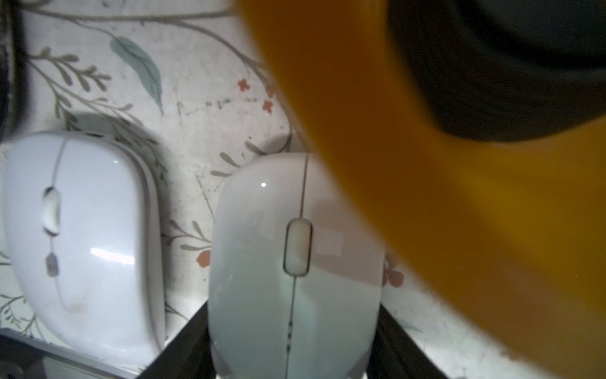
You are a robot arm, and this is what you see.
Estimate how far from the lens the pale mouse at (x=295, y=262) is. In millimeters, please. Number only. 66
vertical offset, wrist-cam image, gripper line to the pale mouse at (x=295, y=262)
In millimeters, please. Number only. Positive means up. +38
